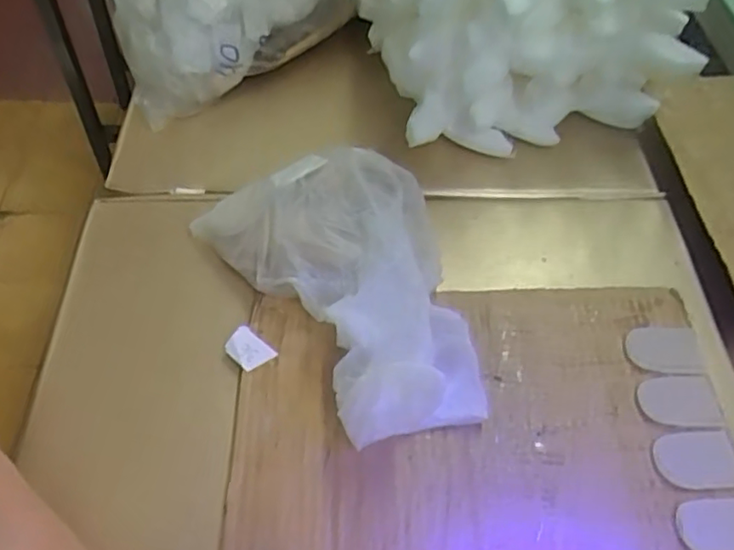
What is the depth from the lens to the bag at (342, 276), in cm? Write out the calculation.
Edge pixels: (283, 168), (476, 423)
Actual size across the view ≈ 20.3 cm
Size in pixels = √((476 − 283)² + (423 − 168)²) = 320 px
Focal length ≈ 630 px
Depth = focal length × actual size ÷ size in pixels = 630 × 20.3 ÷ 320 = 40.0 cm
